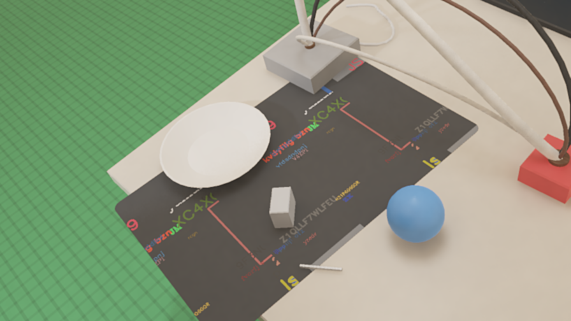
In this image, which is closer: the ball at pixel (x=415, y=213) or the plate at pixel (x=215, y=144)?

The ball

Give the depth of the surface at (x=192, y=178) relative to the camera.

Roughly 0.775 meters

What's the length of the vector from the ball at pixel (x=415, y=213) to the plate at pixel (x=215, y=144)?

Roughly 0.340 meters

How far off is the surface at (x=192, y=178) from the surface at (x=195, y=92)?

Roughly 1.315 meters

